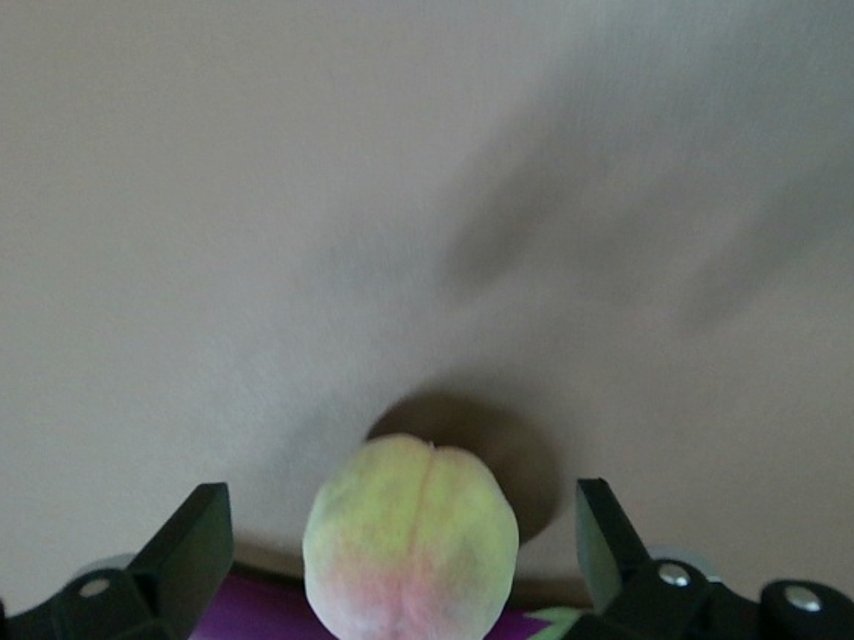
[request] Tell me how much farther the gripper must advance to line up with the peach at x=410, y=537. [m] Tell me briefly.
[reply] 0.029m from the fingertips.
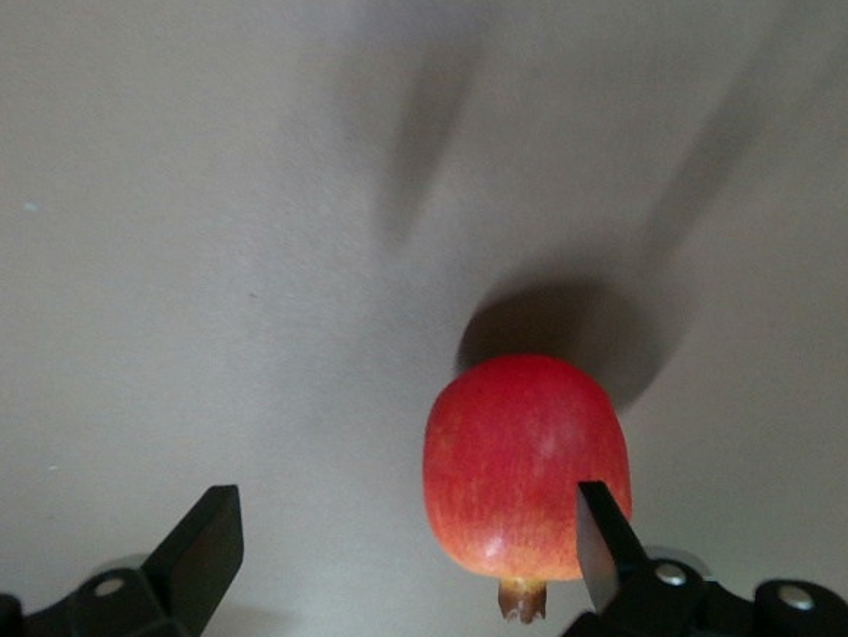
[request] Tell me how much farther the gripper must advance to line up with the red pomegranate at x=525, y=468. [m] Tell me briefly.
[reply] 0.006m from the fingertips.
